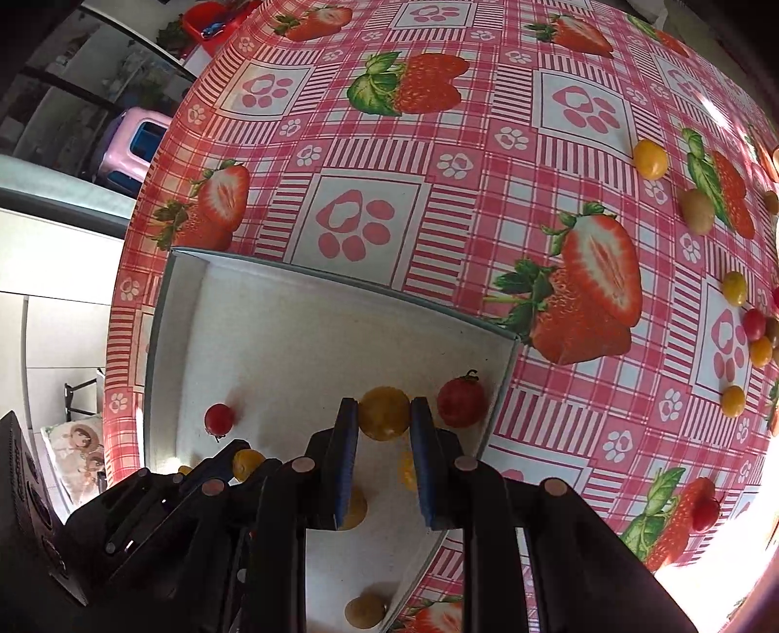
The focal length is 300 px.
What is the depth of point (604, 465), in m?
0.111
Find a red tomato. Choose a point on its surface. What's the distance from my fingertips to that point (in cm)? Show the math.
Where the fingertips would meet: pixel (384, 414), depth: about 12.9 cm
Red tomato: pixel (461, 400), depth: about 12.0 cm
Forward = object depth - fingertip depth = 12.0 - 12.9 = -0.9 cm
Right of the fingertips: about 3.2 cm
Down from the fingertips: about -0.8 cm
Distance = sqrt(forward^2 + right^2 + down^2) = sqrt((-0.9)^2 + 3.2^2 + (-0.8)^2) = 3.4 cm
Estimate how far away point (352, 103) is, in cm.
16.4
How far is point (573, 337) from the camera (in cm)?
12.2
